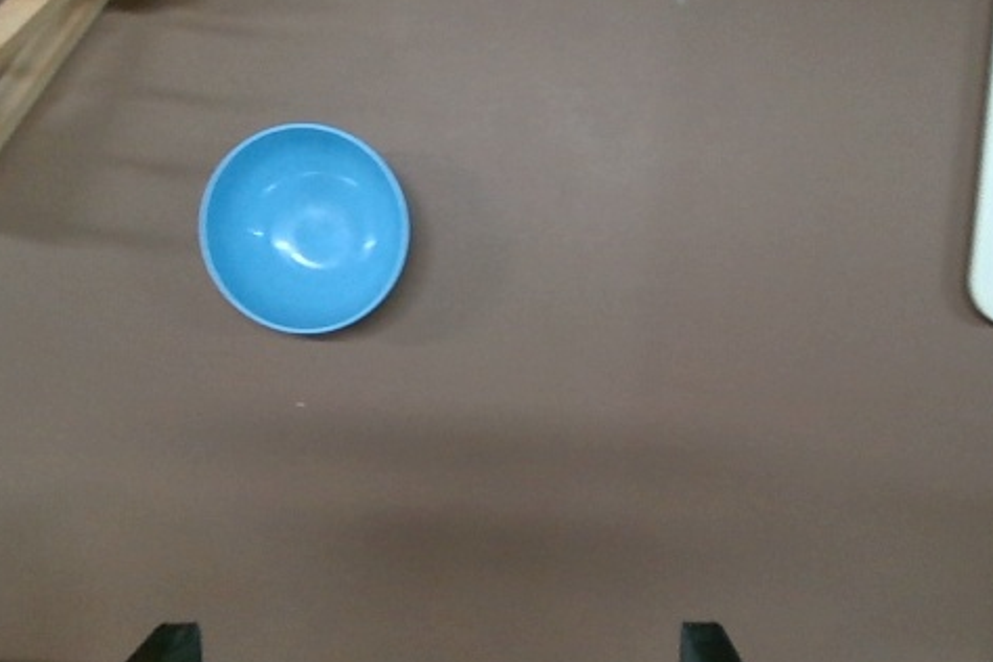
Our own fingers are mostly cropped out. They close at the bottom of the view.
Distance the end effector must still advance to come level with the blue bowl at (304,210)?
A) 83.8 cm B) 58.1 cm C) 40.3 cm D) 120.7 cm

C) 40.3 cm

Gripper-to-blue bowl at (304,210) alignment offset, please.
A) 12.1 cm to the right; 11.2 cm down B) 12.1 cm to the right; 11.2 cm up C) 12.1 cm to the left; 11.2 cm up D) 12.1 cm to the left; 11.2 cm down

C) 12.1 cm to the left; 11.2 cm up

